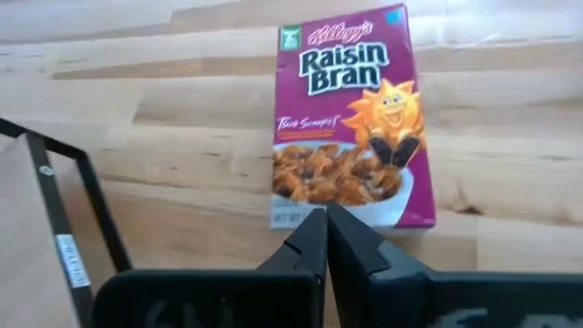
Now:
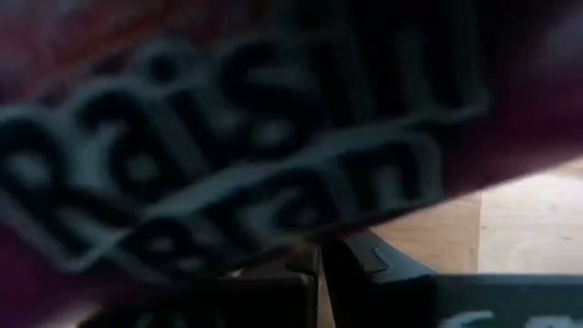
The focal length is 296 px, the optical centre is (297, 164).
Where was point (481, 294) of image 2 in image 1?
on the gripper
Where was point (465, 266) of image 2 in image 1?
hidden
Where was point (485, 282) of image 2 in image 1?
on the gripper
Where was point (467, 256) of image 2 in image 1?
hidden
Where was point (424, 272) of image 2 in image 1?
on the gripper
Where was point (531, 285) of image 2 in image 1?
on the gripper
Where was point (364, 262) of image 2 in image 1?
on the gripper
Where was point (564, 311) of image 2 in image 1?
on the gripper
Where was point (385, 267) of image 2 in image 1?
on the gripper
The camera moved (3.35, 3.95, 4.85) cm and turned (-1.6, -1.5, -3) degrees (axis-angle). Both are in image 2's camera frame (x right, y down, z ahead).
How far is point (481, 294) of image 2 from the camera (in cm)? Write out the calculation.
Same point in image 1: it moves with the camera, so can't triangulate
Depth by eye ≈ 3.5 cm
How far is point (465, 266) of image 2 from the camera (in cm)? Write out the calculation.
Same point in image 1: hidden, so can't triangulate
Depth by eye ≈ 9.7 cm
